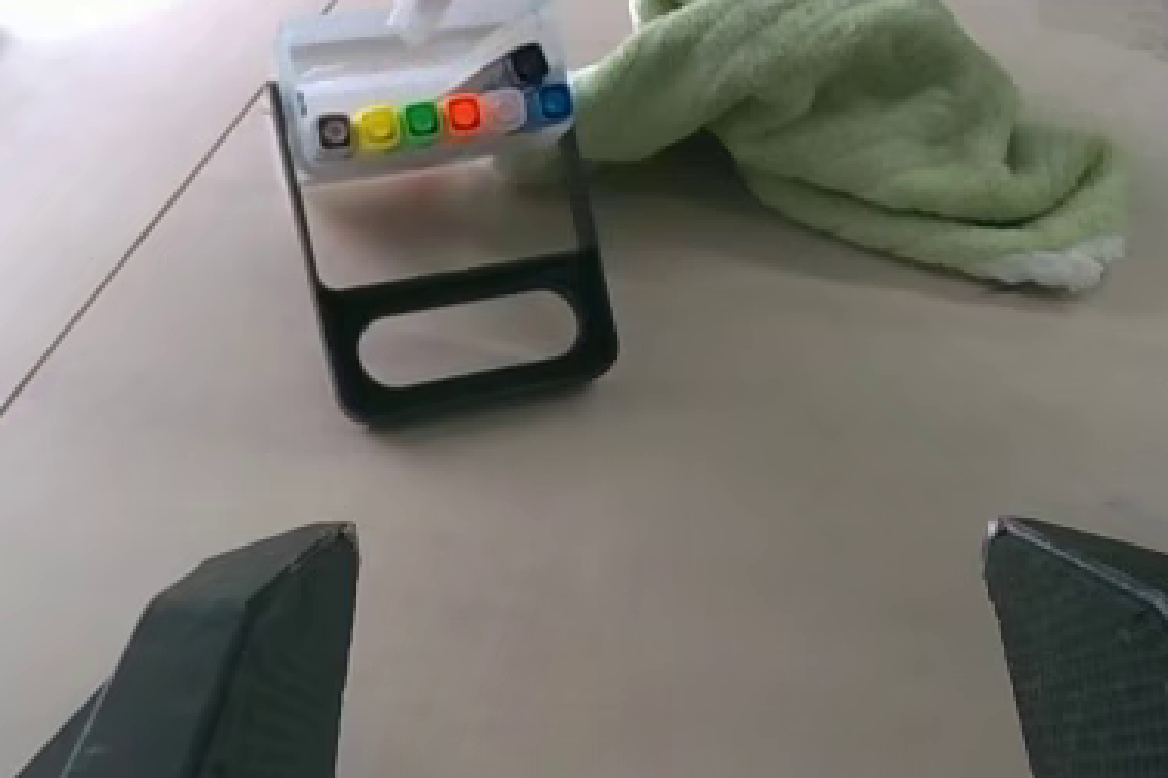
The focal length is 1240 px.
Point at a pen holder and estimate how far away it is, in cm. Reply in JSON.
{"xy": [370, 100], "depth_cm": 29.0}
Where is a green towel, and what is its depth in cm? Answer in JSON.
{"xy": [865, 116], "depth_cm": 37.6}
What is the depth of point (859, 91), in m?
0.377
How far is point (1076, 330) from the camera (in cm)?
36.3
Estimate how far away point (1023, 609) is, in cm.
10.0
